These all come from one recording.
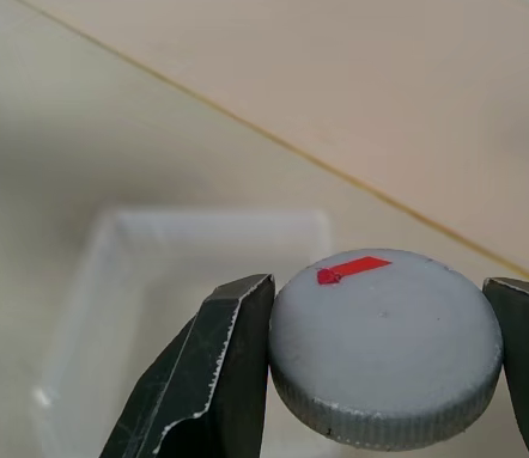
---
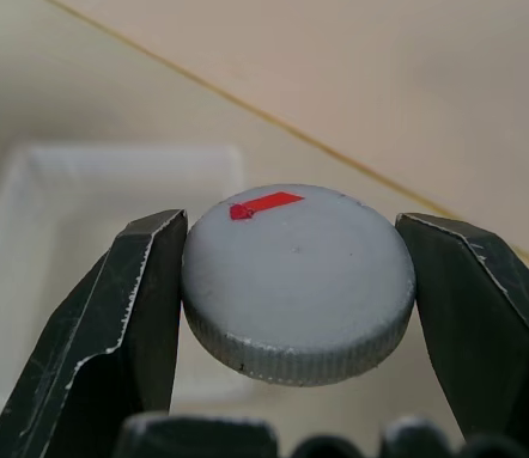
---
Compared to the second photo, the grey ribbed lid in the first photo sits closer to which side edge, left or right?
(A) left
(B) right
(B)
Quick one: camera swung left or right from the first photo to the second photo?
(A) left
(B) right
(B)
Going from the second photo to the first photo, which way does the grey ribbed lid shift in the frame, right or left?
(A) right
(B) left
(A)
